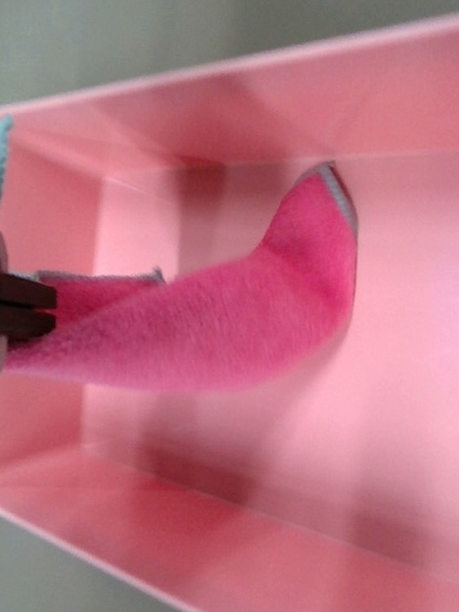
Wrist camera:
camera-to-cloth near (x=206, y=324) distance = 19.0 cm.
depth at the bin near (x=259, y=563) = 25.2 cm.
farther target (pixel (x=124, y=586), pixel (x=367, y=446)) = Pixel (x=124, y=586).
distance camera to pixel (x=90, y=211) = 38.3 cm.
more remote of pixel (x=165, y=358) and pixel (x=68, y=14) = Pixel (x=68, y=14).
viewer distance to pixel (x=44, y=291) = 14.7 cm.
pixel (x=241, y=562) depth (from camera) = 25.2 cm.
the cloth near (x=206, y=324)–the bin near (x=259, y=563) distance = 14.5 cm.
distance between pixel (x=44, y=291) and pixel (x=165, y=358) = 4.9 cm.
